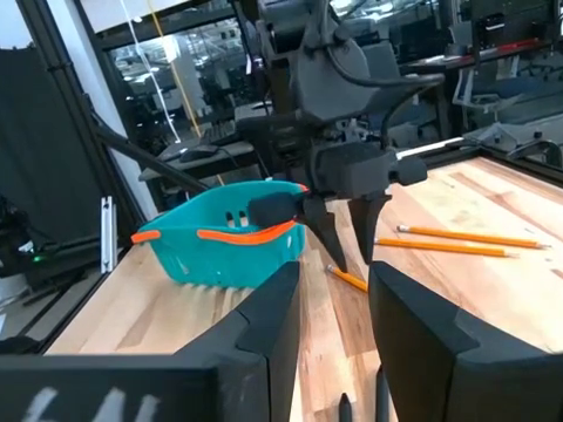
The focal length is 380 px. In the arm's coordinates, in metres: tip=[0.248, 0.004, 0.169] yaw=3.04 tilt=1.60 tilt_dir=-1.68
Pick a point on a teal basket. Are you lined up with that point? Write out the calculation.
Teal basket: at (214, 253)
Going straight down, the gripper lands: below the picture
Error right in the picture ≈ -0.147 m
Error up in the picture ≈ 0.333 m
Picture right, in the arm's axes = (cos(yaw), sin(yaw)) = (cos(3.04), sin(3.04)) = (-0.995, 0.101)
Picture up, in the arm's axes = (-sin(yaw), cos(yaw)) = (-0.101, -0.995)
Move = error right × picture right + error up × picture up = -0.147 × (-0.995, 0.101) + 0.333 × (-0.101, -0.995) = (0.113, -0.346) m
Target = tip + move = (0.248, 0.004) + (0.113, -0.346) = (0.361, -0.342) m
Length of the move = √(0.113² + (-0.346)²) = 0.364 m
Lined up (within 0.02 m)? 0.364 ≥ 0.02, so no
